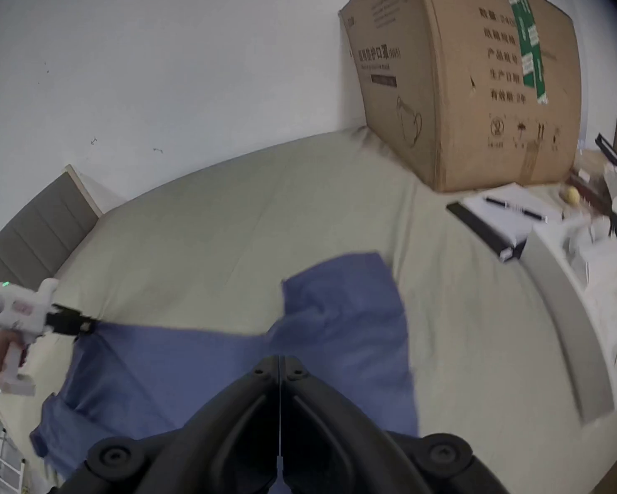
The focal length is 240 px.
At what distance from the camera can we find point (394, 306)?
273mm

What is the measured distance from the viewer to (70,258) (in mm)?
703

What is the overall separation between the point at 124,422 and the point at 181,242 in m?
0.410

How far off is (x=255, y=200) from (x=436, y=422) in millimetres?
560

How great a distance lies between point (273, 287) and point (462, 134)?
45.2 centimetres

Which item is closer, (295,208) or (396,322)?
(396,322)

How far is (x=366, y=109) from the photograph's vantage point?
847 mm

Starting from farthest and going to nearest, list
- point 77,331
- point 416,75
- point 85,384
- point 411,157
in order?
1. point 411,157
2. point 416,75
3. point 77,331
4. point 85,384

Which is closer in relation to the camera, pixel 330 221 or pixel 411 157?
pixel 330 221

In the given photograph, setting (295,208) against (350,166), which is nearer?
(295,208)

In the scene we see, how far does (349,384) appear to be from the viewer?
0.219 m

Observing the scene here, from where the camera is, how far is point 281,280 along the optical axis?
358 millimetres

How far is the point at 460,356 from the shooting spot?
0.722 ft

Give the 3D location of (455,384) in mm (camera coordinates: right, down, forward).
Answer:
(166, 144, 200)

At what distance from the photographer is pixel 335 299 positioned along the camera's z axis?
29.3cm

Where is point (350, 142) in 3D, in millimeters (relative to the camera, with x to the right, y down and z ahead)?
(152, -358, 763)

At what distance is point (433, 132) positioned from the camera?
0.402 metres

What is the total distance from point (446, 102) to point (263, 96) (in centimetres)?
72.4

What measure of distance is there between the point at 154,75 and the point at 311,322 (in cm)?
109.9

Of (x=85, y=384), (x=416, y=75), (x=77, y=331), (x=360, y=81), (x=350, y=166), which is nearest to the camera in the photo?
(x=85, y=384)

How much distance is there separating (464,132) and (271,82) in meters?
0.737

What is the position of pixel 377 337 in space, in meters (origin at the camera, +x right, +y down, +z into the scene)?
(0.080, 0.101, 0.249)

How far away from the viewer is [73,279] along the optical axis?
537mm
